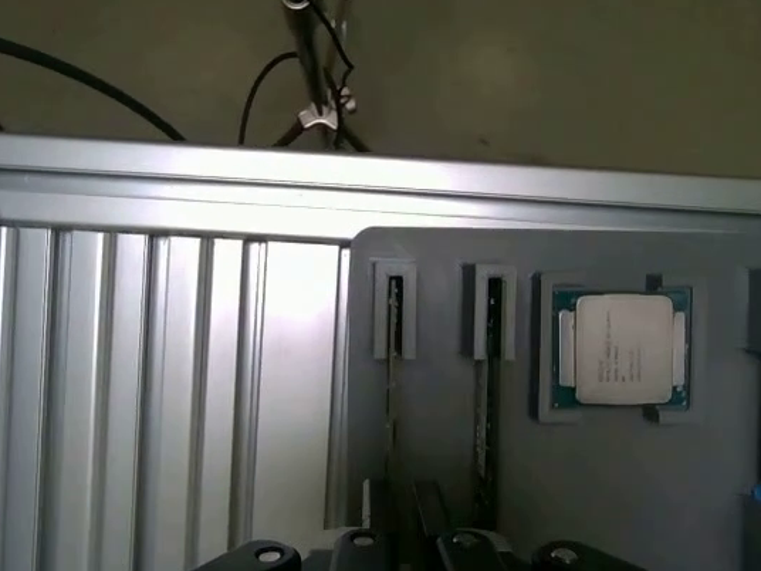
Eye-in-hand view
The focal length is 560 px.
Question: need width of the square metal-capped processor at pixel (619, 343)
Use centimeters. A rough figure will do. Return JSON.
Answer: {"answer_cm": 5}

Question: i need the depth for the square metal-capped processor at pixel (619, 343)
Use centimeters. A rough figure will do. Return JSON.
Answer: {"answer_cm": 21}

